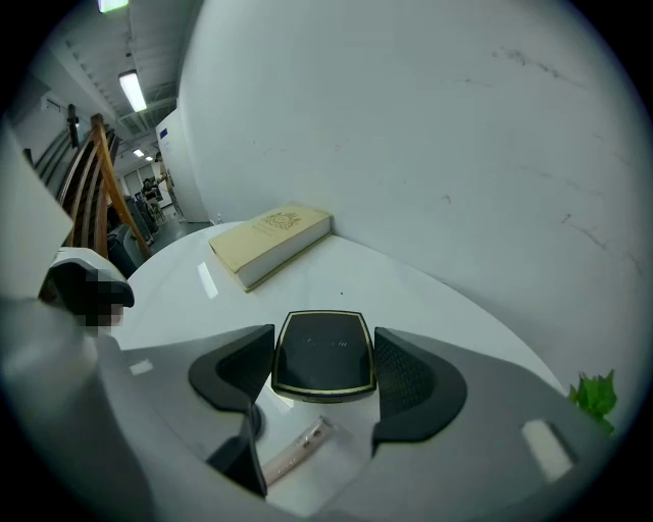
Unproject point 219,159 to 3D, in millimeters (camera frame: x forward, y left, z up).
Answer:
(660, 583, 528)

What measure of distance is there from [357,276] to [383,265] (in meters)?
0.053

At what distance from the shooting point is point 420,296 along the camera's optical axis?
0.199 meters

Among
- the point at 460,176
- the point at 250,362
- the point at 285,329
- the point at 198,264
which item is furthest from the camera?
the point at 198,264

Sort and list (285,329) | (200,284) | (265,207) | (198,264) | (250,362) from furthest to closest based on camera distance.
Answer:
(265,207) → (198,264) → (200,284) → (285,329) → (250,362)

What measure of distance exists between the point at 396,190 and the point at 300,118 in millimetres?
233

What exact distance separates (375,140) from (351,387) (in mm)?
271

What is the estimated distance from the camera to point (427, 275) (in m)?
0.228

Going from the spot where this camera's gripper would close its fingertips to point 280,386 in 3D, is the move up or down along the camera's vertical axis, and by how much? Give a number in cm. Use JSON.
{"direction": "down", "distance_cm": 2.1}

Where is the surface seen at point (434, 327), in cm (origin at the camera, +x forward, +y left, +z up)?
(16.1, -13.4, -9.0)

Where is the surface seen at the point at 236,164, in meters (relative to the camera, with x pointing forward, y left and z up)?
(0.538, 0.380, 0.385)

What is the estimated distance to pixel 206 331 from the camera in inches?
6.72

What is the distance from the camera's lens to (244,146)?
42.4cm

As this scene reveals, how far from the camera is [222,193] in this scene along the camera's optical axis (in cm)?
89.0

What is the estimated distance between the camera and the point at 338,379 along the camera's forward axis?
0.076 meters

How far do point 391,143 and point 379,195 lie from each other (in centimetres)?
7.9

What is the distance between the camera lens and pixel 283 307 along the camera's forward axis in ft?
0.666

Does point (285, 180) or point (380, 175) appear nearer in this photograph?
point (380, 175)

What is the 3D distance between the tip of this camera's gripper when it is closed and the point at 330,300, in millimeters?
103

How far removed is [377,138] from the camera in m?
0.181

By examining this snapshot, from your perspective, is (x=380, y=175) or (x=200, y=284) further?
(x=200, y=284)

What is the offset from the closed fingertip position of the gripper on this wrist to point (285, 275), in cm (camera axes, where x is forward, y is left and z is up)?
(14.3, 6.2, 2.1)

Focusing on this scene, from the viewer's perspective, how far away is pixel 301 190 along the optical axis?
346mm

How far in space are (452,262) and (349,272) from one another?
16.1 cm

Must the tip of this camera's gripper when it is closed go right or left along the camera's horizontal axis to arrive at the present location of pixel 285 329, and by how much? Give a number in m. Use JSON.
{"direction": "left", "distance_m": 0.021}

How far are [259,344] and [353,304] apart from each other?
0.484 ft

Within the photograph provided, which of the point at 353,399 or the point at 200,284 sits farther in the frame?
the point at 200,284
